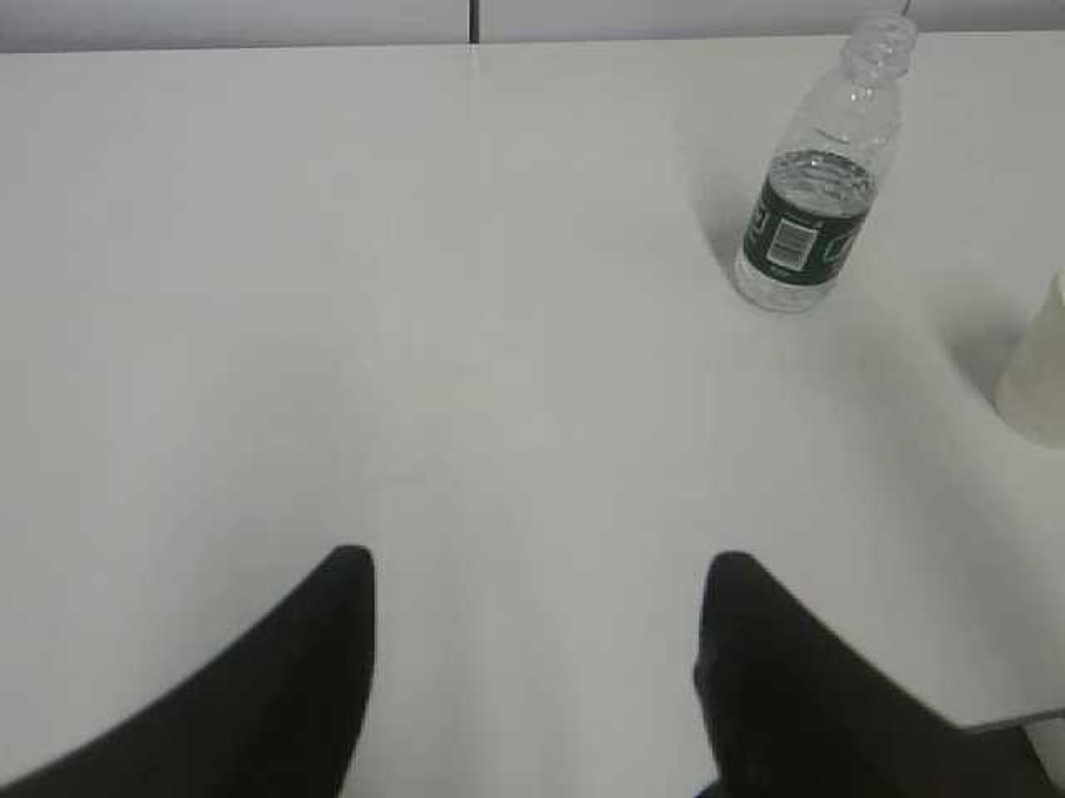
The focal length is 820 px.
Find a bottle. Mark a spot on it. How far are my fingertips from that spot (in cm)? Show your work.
Where the fingertips would meet: at (548, 587), depth: about 12.0 cm
Bottle: at (834, 157), depth: about 42.1 cm
Ahead = object depth - fingertip depth = 42.1 - 12.0 = 30.1 cm
Right of the fingertips: about 15.2 cm
Down from the fingertips: about -14.2 cm
Total distance = sqrt(ahead^2 + right^2 + down^2) = sqrt(30.1^2 + 15.2^2 + (-14.2)^2) = 36.6 cm
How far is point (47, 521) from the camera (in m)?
0.37
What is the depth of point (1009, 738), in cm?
34.6
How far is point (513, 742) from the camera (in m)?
0.33
